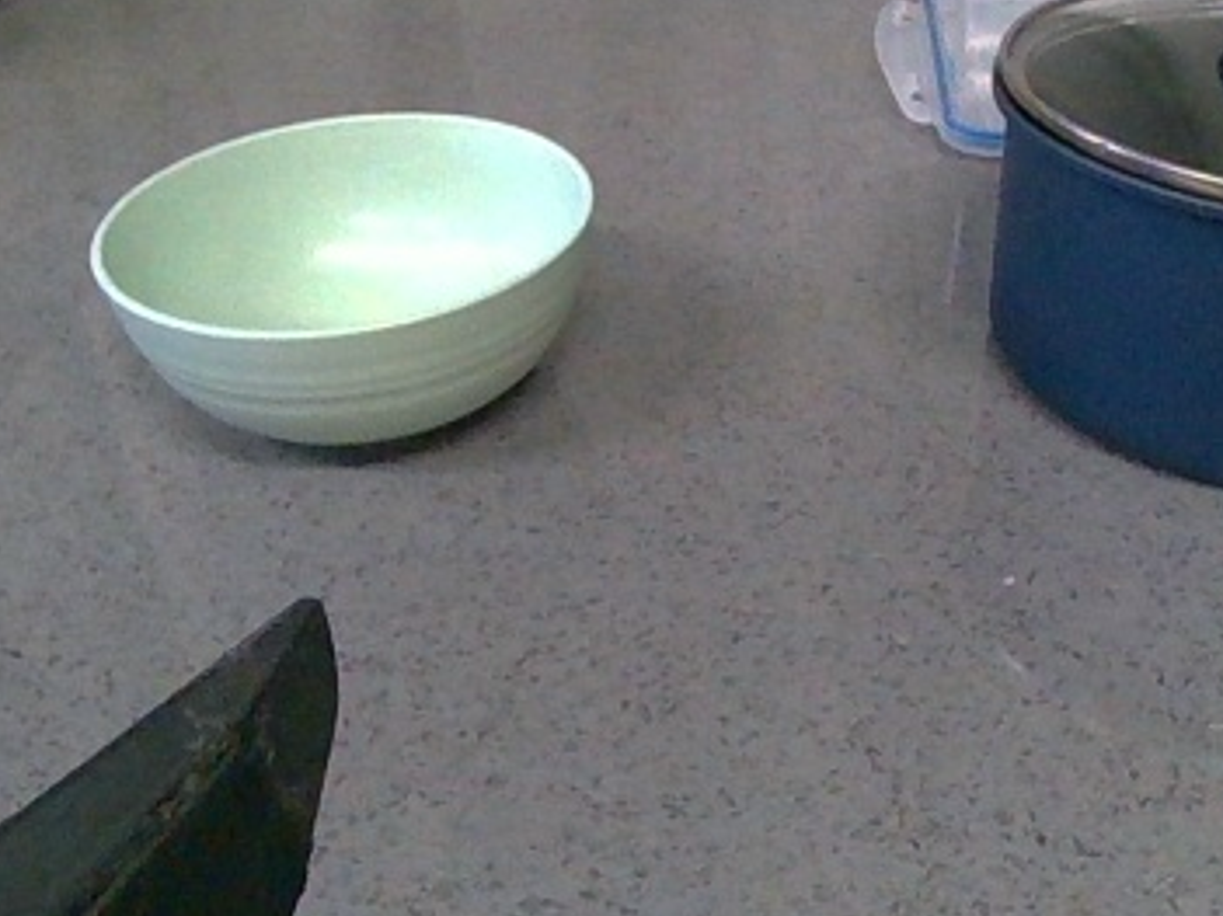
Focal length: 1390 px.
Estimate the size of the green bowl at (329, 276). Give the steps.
True size ≈ 12.1 cm
Opposite edges: (95, 280), (576, 280)
Size in pixels = 576 - 95 = 481 px
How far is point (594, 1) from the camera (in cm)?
72.3
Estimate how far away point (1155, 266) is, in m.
0.346
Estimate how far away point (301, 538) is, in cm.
35.4
